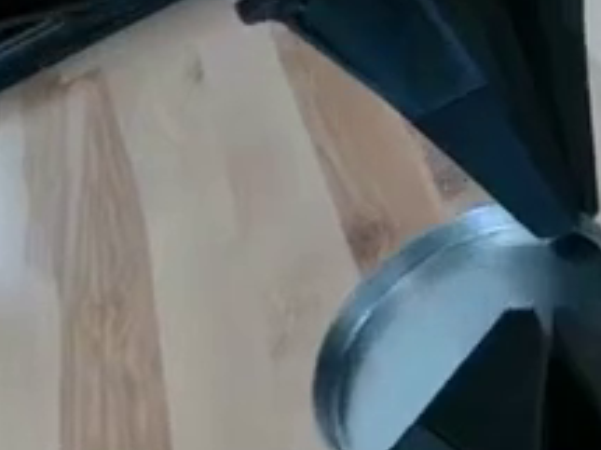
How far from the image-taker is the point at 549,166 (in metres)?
0.173

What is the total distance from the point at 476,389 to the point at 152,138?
441 mm

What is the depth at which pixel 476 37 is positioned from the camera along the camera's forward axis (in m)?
0.165

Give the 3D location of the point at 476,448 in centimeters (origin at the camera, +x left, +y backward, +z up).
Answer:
(-1.4, -6.8, -1.7)

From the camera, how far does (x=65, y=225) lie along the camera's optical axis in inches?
19.05

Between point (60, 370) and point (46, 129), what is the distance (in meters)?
0.201

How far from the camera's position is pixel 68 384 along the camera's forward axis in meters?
0.400

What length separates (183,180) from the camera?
18.30 inches

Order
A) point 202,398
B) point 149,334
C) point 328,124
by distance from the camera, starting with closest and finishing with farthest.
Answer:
point 202,398
point 149,334
point 328,124

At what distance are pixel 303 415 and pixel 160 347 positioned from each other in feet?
0.276

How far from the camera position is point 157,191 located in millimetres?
469

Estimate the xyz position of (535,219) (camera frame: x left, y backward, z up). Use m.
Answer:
(-0.048, -0.179, 0.001)

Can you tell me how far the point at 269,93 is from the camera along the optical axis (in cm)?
48.4

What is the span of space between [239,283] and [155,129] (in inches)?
5.87

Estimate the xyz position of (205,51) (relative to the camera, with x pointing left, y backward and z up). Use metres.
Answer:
(0.053, -0.546, 0.102)

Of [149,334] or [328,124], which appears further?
[328,124]

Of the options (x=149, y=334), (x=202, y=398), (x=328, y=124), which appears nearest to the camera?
(x=202, y=398)

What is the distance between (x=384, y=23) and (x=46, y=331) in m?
0.294

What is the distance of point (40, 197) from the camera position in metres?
0.514

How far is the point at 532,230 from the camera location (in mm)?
181

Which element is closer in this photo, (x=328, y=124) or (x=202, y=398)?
(x=202, y=398)

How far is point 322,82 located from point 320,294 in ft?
0.474
